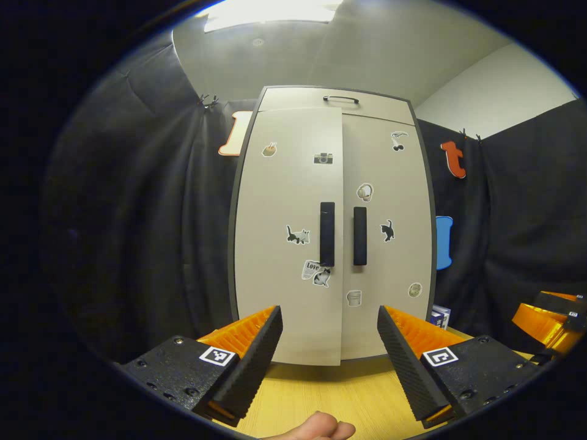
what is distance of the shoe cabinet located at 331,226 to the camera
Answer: The z-distance from the camera to the shoe cabinet located at 331,226 is 37.4 centimetres.
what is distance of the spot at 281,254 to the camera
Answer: The z-distance from the camera to the spot at 281,254 is 39.9 centimetres.
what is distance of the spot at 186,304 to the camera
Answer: The z-distance from the camera to the spot at 186,304 is 68.2 centimetres.
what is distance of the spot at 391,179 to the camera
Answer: The z-distance from the camera to the spot at 391,179 is 42.7 centimetres.
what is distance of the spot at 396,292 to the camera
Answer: The z-distance from the camera to the spot at 396,292 is 38.6 centimetres.
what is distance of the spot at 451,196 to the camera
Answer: The z-distance from the camera to the spot at 451,196 is 74.3 centimetres.
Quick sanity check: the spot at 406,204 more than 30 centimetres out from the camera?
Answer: Yes.
